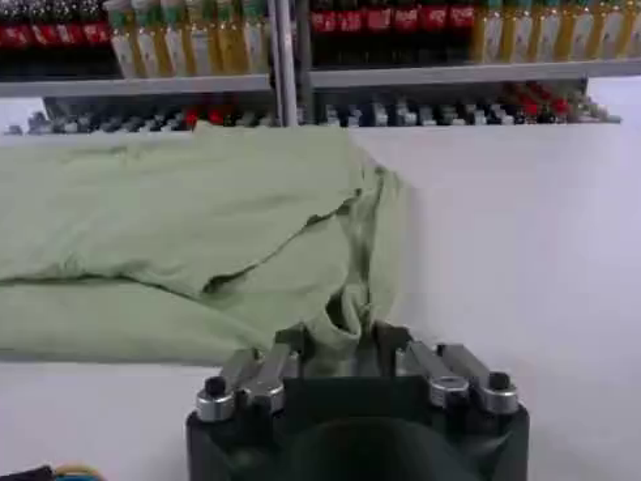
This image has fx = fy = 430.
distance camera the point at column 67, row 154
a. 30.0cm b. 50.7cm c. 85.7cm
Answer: b.
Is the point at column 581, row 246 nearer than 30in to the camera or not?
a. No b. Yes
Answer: b.
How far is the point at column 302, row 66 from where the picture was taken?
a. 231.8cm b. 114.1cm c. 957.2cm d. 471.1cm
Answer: b.
